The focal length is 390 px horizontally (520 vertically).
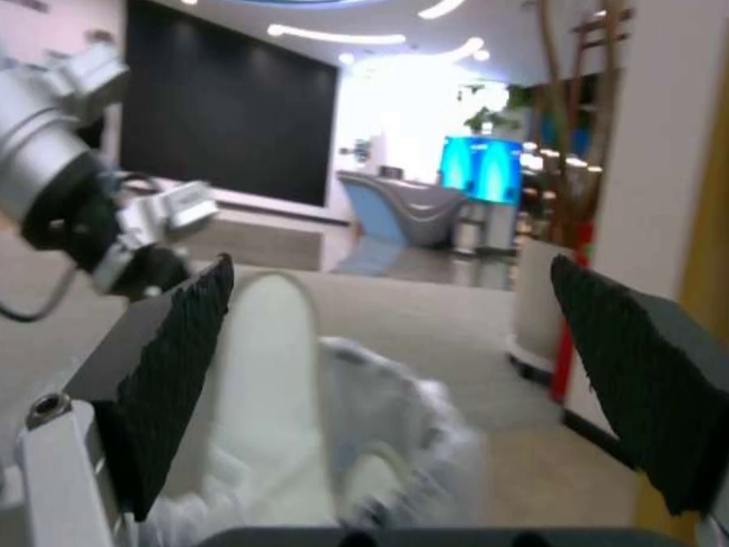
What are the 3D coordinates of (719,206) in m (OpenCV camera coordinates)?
(0.502, -0.071, 0.548)

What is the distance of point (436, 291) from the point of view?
3.417 metres

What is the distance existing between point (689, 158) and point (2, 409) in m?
1.894

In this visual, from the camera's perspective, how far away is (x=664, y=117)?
3.858ft

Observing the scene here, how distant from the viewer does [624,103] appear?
127.5 cm

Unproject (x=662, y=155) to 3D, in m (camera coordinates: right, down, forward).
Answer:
(0.903, -0.268, 1.175)

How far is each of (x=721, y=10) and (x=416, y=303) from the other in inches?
77.67

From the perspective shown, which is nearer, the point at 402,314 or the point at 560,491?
the point at 560,491

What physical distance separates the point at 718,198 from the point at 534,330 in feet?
4.027

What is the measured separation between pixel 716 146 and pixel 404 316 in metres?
1.911

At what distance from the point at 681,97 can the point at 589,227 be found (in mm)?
453

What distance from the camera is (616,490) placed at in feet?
3.453

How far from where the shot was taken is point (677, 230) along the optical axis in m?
1.118

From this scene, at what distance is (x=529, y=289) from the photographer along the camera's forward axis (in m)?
1.736

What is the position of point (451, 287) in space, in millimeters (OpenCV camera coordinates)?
(821, 102, 3699)

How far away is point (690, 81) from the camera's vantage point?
1.123m

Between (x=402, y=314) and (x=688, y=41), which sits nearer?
(x=688, y=41)

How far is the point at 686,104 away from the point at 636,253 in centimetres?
34.3

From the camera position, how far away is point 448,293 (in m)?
3.422

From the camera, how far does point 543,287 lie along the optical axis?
167.2 cm
